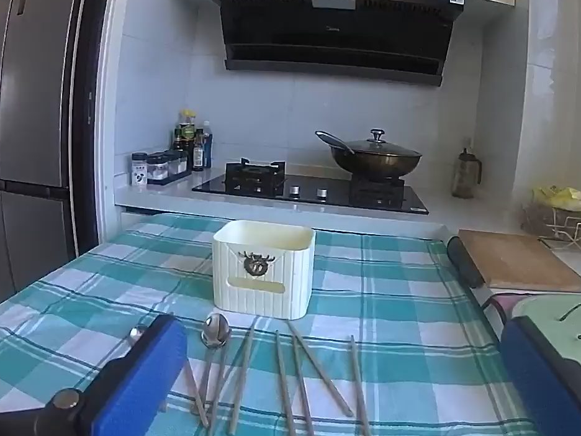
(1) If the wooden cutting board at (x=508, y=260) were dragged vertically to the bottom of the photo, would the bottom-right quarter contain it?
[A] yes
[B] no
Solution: A
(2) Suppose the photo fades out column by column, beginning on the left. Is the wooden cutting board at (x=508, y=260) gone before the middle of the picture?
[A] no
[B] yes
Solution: A
